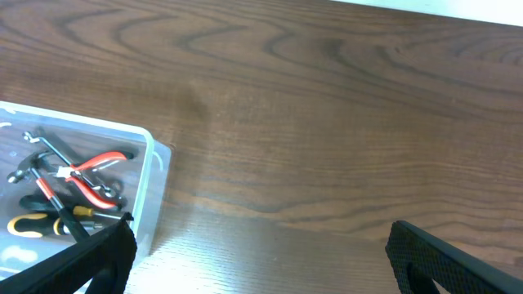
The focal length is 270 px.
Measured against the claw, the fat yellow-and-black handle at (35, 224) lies left.
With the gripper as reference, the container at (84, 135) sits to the left.
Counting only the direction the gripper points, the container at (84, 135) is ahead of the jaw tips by 291 millimetres.
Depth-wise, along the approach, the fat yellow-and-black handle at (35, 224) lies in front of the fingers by 201 millimetres.
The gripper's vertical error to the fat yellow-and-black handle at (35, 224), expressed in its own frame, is 171 millimetres down.
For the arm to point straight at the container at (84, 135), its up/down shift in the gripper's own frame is 79 millimetres down.
